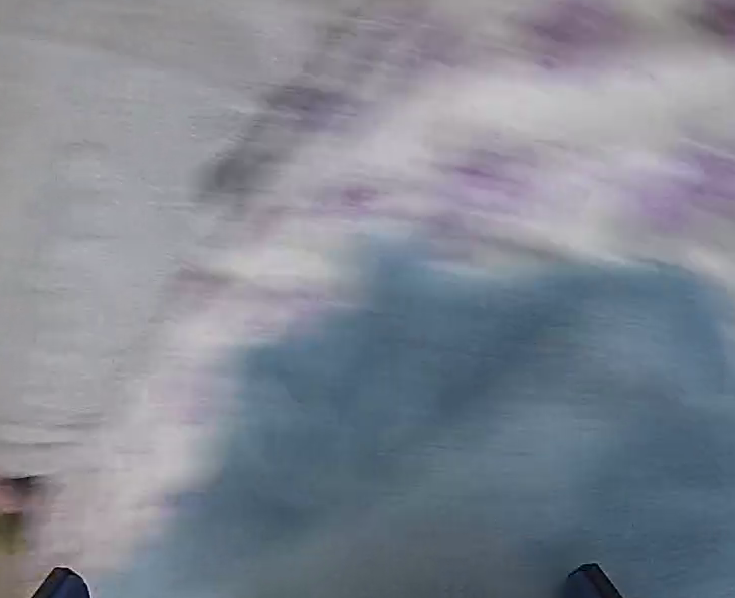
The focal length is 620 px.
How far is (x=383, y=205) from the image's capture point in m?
0.29

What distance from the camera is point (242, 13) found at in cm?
49.0

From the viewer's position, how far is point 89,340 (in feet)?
2.58

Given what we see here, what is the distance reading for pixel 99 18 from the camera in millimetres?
499

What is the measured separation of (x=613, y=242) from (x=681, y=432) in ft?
0.20

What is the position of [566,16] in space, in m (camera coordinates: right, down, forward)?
(0.072, -0.105, 0.201)

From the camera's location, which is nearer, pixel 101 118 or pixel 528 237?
pixel 528 237

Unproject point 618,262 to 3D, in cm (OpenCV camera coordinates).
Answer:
(6.6, -1.1, 15.3)

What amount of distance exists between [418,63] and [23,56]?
45.6 cm

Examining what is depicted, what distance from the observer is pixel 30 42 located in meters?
0.51

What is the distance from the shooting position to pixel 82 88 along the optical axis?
55.4 cm

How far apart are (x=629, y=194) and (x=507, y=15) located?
0.11 meters

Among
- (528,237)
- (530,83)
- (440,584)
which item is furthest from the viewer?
(530,83)

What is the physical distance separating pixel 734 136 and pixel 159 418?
1.549 ft

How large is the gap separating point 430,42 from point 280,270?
0.553 feet

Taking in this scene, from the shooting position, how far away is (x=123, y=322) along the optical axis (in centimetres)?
76.4

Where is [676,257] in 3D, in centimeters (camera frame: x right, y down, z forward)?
(7.5, -1.3, 13.8)

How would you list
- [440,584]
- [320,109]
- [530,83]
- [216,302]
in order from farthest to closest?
[216,302]
[320,109]
[530,83]
[440,584]

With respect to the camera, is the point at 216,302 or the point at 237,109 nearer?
the point at 216,302

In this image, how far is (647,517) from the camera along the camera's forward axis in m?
0.11

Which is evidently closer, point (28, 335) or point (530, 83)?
point (530, 83)

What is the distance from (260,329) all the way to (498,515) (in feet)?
0.85

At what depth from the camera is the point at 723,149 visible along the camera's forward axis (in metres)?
0.14
